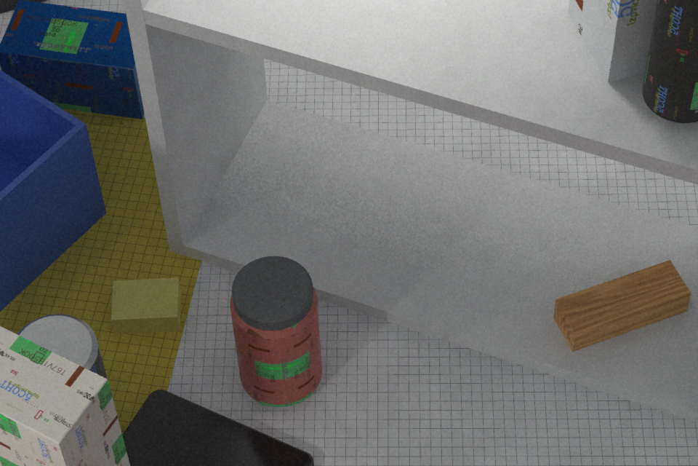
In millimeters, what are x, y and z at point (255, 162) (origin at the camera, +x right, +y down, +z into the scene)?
(-83, -63, 1505)

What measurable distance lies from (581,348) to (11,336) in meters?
0.471

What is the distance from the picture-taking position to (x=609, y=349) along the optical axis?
137.8 cm

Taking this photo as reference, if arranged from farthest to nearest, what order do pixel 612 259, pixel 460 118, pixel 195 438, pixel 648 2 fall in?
pixel 460 118 > pixel 612 259 > pixel 195 438 > pixel 648 2

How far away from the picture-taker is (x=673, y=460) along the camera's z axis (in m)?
1.333

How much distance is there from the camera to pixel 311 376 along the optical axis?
4.433ft

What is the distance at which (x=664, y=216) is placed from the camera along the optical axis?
4.844ft

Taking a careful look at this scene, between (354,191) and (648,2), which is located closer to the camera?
(648,2)

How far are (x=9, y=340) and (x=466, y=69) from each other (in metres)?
0.365

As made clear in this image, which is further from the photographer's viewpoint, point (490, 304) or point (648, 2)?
point (490, 304)

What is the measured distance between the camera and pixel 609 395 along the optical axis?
137.0 centimetres

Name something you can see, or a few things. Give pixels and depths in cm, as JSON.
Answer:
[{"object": "jar", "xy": [276, 331], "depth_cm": 128.4}, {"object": "box", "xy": [73, 57], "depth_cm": 151.1}]

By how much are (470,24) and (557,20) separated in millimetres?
61

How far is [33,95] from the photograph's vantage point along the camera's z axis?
55.79 inches

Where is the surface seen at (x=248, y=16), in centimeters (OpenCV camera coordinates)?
(-7.2, -15.5, 121.7)

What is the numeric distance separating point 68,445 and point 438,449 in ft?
1.108

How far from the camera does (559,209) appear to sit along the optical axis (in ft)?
4.806

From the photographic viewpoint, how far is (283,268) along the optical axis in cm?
129.9
